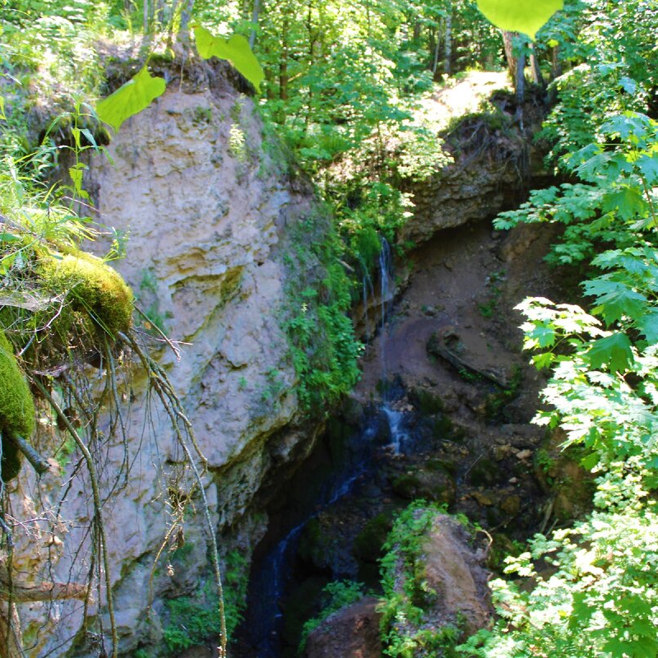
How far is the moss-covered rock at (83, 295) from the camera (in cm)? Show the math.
Edge pixels: (40, 258), (131, 325)
Physical span ~ 38.3 cm
Apparent span = sqrt((131 - 40)**2 + (325 - 258)**2) = 113 px
Focal length ~ 590 px
Depth = focal length * physical span / apparent span = 590 * 38.3 / 113 = 200.0 cm
